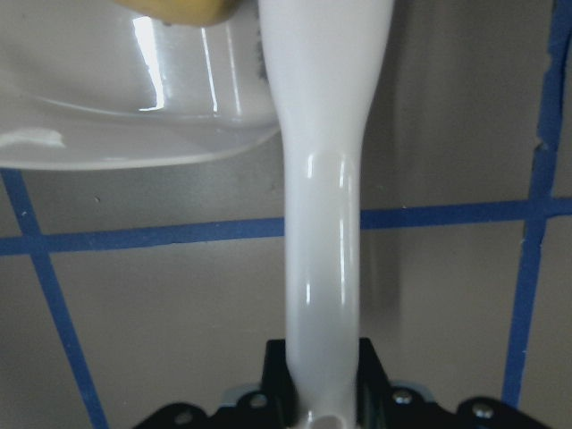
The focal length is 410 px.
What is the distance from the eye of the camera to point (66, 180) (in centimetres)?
19.2

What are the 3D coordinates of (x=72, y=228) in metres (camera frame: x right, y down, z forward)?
(-0.106, 0.008, 0.201)

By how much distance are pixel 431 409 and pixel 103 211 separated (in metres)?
0.163

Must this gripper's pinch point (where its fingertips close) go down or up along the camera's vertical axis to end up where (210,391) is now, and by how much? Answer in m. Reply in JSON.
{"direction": "down", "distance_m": 0.043}

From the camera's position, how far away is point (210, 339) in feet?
0.732

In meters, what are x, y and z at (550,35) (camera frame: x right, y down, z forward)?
(0.102, -0.070, 0.162)

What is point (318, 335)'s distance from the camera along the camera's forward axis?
12.5cm

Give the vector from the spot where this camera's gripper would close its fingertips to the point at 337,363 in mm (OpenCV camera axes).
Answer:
(3, -14, -34)

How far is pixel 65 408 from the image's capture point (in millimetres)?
246

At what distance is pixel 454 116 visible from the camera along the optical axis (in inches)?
6.88

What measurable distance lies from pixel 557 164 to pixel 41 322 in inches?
10.53

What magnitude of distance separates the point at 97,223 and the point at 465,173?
17.3 cm

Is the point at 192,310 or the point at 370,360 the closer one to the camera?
the point at 370,360

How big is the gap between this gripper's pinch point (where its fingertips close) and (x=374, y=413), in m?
0.040

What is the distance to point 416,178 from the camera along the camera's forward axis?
0.609ft

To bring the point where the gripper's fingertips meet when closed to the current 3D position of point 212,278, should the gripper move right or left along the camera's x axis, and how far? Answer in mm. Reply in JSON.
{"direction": "left", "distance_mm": 51}

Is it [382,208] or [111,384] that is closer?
[382,208]

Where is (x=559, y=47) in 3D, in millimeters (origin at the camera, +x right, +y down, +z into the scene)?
(107, -65, 163)

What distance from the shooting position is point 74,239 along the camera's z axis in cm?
20.3

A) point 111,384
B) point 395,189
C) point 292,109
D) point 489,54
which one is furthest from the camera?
point 111,384

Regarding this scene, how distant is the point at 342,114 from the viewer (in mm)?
119

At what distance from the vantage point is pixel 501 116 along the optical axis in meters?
0.174

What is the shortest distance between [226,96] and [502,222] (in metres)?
0.137

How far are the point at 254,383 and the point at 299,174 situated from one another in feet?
0.515

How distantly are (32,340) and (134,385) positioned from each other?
61 millimetres

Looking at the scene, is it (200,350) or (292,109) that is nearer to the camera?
(292,109)

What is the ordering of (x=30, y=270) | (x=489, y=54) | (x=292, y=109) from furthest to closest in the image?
(x=30, y=270), (x=489, y=54), (x=292, y=109)
